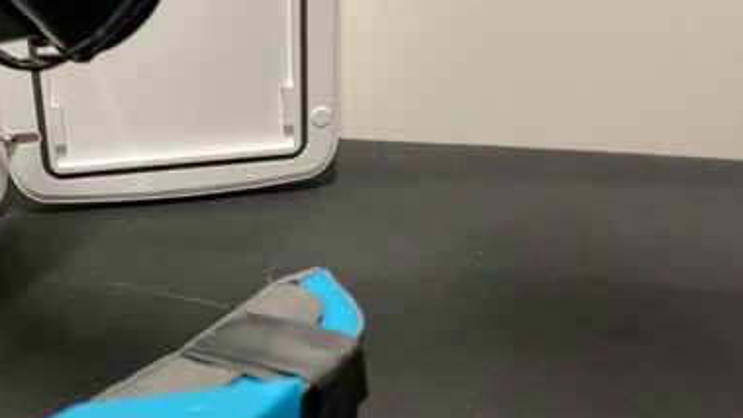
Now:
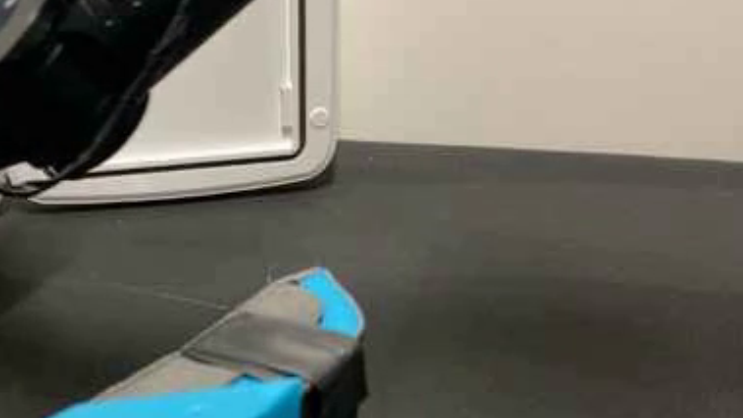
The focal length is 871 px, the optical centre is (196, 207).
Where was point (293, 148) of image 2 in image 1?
[294, 147]
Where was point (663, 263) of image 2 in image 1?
[665, 262]
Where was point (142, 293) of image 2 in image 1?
[143, 292]
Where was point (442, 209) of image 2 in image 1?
[443, 207]
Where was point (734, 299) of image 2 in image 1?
[736, 297]
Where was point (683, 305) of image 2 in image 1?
[685, 303]
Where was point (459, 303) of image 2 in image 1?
[461, 301]
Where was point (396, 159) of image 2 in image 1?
[398, 159]
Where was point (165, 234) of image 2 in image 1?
[166, 233]
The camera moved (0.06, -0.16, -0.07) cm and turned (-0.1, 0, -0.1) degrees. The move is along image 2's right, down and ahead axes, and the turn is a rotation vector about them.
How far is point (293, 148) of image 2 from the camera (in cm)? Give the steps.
Match in image 1: (294, 147)
Lens distortion: small
Corrected for the turn = (294, 147) rotated by (0.1, 0, 0.1) degrees = (294, 146)
Parallax in y = 146 − 148 = -2 px, too small to triangulate
Estimated depth ≈ 65.8 cm
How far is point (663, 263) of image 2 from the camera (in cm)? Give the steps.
Match in image 1: (665, 262)
Lens distortion: too large to triangulate
Estimated depth ≈ 49.8 cm
